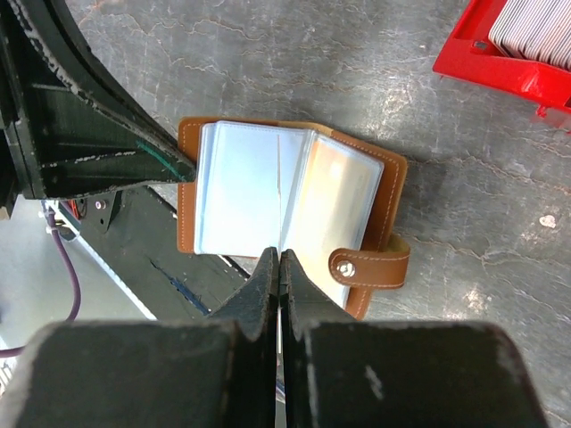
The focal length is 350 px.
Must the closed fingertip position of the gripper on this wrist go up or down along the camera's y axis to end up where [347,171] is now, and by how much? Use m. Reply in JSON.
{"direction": "up", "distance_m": 0.041}

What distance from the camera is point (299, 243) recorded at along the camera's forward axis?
0.741 ft

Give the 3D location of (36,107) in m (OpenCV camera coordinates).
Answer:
(-0.108, -0.047, 0.150)

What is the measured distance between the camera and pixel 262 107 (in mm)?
253

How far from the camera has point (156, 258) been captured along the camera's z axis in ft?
1.125

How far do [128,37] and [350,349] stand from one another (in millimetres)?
365

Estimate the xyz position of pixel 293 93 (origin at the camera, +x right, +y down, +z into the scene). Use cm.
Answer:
(0.6, -8.3, 23.8)

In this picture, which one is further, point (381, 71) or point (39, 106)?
point (381, 71)

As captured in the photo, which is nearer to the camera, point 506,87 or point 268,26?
point 506,87

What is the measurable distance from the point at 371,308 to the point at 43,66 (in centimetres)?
22.1

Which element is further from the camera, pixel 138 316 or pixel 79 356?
pixel 138 316

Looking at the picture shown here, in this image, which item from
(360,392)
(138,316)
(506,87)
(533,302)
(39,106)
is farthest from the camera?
(138,316)

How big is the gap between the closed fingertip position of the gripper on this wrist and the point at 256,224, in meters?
0.075

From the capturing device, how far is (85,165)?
0.605 feet

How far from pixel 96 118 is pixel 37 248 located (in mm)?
413

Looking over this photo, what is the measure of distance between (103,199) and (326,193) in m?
0.269

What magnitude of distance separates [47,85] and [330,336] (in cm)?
16.7

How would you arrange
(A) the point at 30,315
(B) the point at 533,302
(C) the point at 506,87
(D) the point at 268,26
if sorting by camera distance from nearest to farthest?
1. (C) the point at 506,87
2. (B) the point at 533,302
3. (D) the point at 268,26
4. (A) the point at 30,315

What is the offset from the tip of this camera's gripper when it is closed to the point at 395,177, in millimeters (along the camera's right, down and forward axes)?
(57, -36, 21)

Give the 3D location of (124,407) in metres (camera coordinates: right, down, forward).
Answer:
(-0.014, 0.016, 0.029)

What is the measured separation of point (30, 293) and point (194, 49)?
0.466m

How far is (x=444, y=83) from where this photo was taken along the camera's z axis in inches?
7.43

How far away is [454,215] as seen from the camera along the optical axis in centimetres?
19.8

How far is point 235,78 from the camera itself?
0.261 m

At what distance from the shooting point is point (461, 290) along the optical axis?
0.202 metres

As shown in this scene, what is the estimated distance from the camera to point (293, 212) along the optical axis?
221 mm

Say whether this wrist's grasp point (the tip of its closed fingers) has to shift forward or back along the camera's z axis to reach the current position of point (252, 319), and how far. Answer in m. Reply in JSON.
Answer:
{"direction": "back", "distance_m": 0.072}
